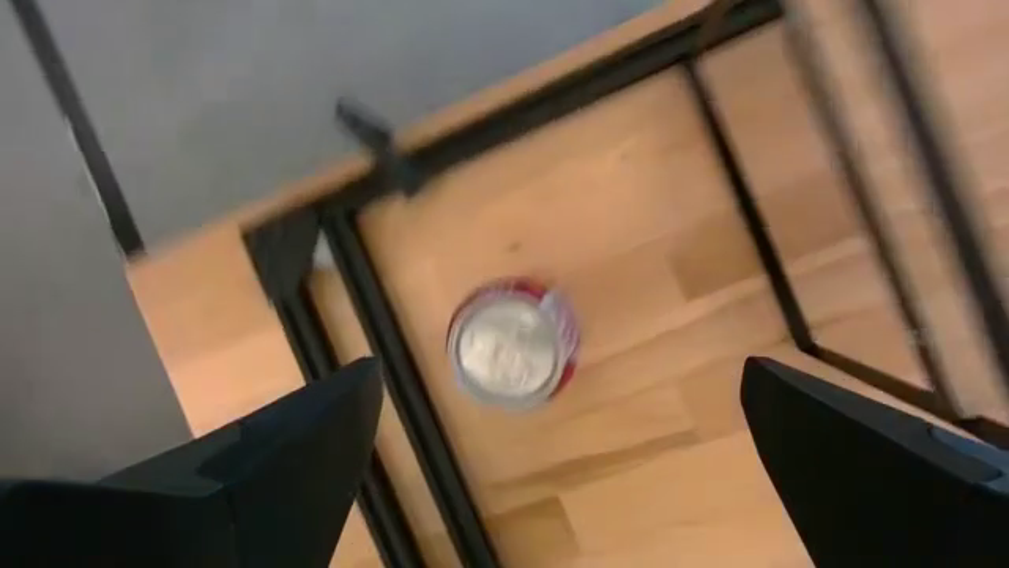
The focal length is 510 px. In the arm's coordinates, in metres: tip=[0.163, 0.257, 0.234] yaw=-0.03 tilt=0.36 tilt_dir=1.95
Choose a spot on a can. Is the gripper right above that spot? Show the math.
Can: pixel (513, 328)
Going straight down, the gripper lands at: (573, 324)
Offset right in the picture: about -0.026 m
Offset up in the picture: about -0.002 m
Picture right, in the arm's axes = (cos(yaw), sin(yaw)) = (cos(-0.03), sin(-0.03)) = (1.000, -0.030)
Picture up, in the arm's axes = (-sin(yaw), cos(yaw)) = (0.030, 1.000)
Move = offset right * picture right + offset up * picture up = -0.026 * (1.000, -0.030) + (-0.002) * (0.030, 1.000) = (-0.026, -0.001) m
New position = tip + move = (0.163, 0.257) + (-0.026, -0.001) = (0.137, 0.256) m
Distance to move = sqrt((-0.026)^2 + (-0.001)^2) = 0.026 m
Lined up (within 0.02 m)? 0.026 >= 0.02, so no
